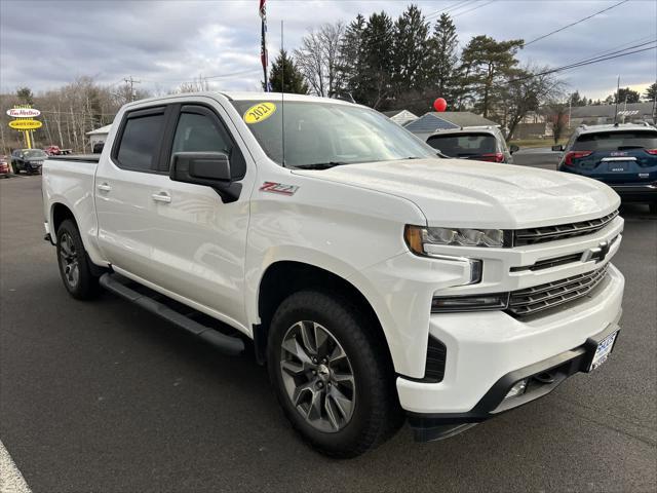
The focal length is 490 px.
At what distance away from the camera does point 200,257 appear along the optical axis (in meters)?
3.13

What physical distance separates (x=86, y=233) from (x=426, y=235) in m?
3.78

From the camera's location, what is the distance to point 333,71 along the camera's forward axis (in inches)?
2274

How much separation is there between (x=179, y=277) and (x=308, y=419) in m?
1.36

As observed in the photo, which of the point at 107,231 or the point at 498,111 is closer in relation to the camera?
the point at 107,231

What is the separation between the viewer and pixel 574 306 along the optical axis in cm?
234

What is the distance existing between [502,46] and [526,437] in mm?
71548

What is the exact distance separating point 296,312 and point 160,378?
5.20 feet

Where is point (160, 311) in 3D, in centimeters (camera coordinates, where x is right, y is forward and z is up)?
(-124, 366, -48)

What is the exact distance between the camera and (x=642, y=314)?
4.64 metres

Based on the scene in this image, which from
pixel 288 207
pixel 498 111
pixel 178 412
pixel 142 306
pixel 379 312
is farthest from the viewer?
pixel 498 111

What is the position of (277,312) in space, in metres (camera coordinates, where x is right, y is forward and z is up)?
(-0.27, 2.67, -0.36)

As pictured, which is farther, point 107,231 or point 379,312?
point 107,231

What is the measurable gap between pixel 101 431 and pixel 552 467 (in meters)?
2.50

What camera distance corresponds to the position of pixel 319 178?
244 cm

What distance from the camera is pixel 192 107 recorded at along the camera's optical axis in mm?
3404

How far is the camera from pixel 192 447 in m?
2.73

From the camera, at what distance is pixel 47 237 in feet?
18.6

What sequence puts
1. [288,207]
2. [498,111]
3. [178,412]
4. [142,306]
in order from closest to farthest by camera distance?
1. [288,207]
2. [178,412]
3. [142,306]
4. [498,111]

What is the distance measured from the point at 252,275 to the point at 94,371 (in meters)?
1.79

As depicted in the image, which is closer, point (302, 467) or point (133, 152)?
point (302, 467)

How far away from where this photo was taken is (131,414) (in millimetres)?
3066

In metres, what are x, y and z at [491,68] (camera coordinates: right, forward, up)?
(21.96, 66.75, 24.04)
